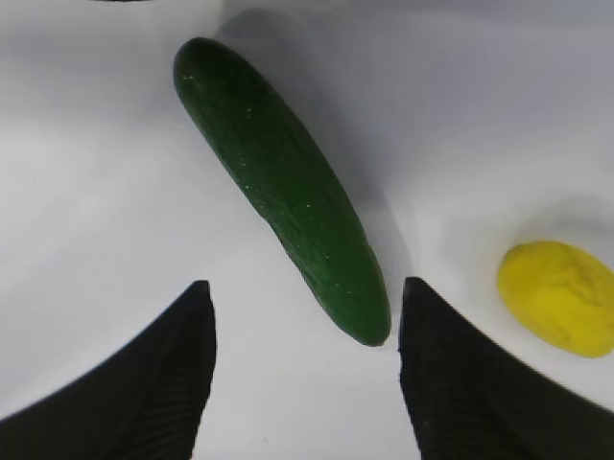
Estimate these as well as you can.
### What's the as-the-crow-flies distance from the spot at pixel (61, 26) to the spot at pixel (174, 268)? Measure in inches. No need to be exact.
About 6 in, straight-line.

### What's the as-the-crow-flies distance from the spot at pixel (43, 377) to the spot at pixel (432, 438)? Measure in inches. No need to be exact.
About 11 in, straight-line.

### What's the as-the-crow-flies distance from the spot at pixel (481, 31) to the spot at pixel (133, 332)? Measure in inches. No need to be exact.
About 11 in, straight-line.

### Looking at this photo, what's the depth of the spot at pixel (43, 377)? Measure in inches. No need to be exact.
About 11 in.

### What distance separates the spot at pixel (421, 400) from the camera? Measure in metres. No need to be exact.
0.10 m, roughly.

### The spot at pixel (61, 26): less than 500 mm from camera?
yes

